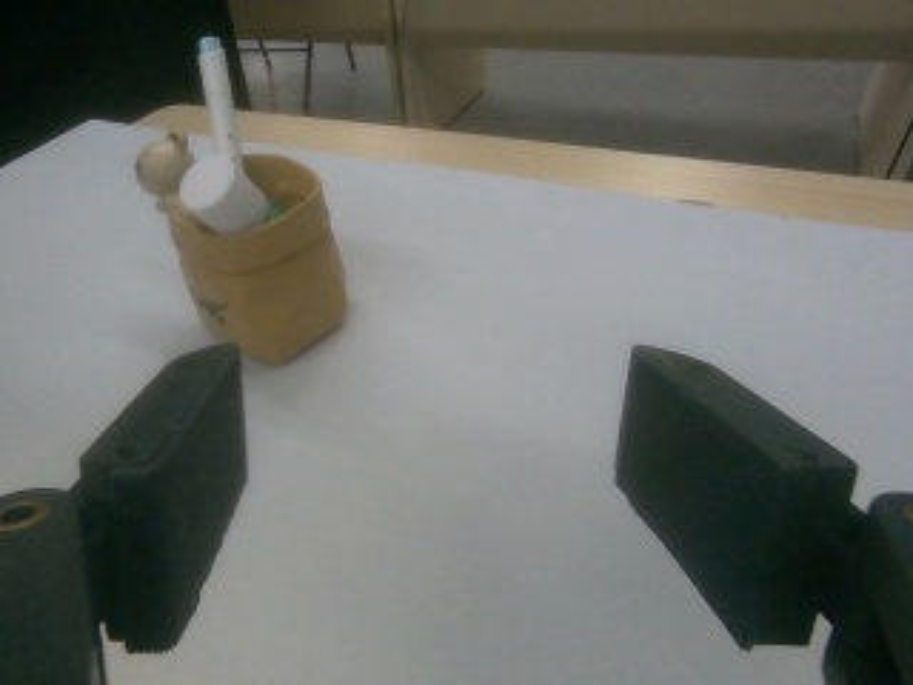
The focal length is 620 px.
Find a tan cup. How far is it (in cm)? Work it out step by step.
Pixel: (263, 269)
Edge pixels: (186, 283), (331, 239)
Apparent size = √((331 − 186)² + (283 − 239)²) = 152 px
Physical size ≈ 7.2 cm
Distance from the camera = focal length × physical size / apparent size = 620 × 7.2 / 152 = 29.4 cm
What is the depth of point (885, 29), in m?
1.259
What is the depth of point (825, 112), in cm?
176.1
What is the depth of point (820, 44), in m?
1.329
